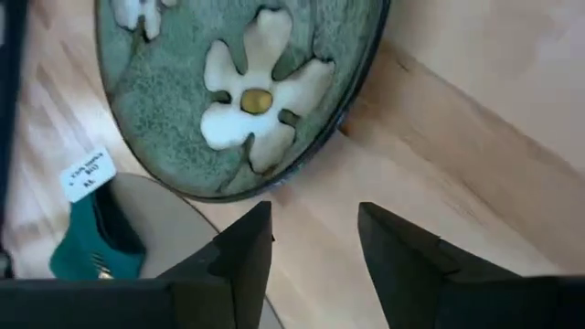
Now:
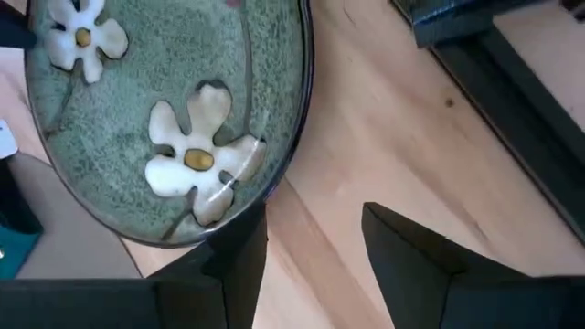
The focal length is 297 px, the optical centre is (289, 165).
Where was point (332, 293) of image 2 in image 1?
[557, 225]
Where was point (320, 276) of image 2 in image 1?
[525, 202]
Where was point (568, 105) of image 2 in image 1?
out of view
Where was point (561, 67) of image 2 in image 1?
out of view
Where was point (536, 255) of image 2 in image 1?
out of view
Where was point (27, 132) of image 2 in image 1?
[121, 149]
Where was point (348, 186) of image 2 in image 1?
[544, 39]
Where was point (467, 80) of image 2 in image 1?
out of view
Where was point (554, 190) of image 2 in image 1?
out of view
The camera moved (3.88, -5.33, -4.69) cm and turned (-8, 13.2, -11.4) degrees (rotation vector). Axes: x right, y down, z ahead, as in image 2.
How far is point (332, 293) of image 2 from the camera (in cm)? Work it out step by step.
Match in image 1: (557, 225)
Lens distortion: small
Corrected for the turn = (557, 225) rotated by (8, -13.2, 11.4) degrees = (439, 214)
Parallax in x = 439 - 332 = 107 px
Pixels from centre = 439 - 289 = 150 px
Depth = (focal length * move right - pixels from centre * move ahead) / parallax = (297 * 3.88 - 150 * (-4.69)) / 107 = (1152.36 - (-703.5)) / 107 = 1855.86 / 107 = 17.3 cm
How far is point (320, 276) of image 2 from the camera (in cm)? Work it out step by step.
Match in image 1: (525, 202)
Lens distortion: small
Corrected for the turn = (525, 202) rotated by (8, -13.2, 11.4) degrees = (421, 191)
Parallax in x = 421 - 320 = 101 px
Pixels from centre = 421 - 289 = 132 px
Depth = (focal length * move right - pixels from centre * move ahead) / parallax = (297 * 3.88 - 132 * (-4.69)) / 101 = (1152.36 - (-619.08)) / 101 = 1771.44 / 101 = 17.5 cm
